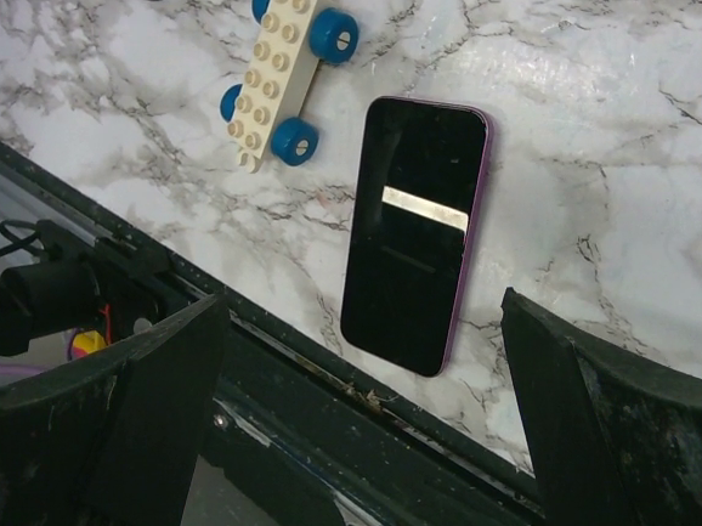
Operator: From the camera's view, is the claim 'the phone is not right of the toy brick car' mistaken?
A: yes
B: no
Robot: A
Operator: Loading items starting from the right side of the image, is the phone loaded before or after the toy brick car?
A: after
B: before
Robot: B
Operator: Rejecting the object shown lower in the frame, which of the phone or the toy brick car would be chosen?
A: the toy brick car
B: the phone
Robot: A
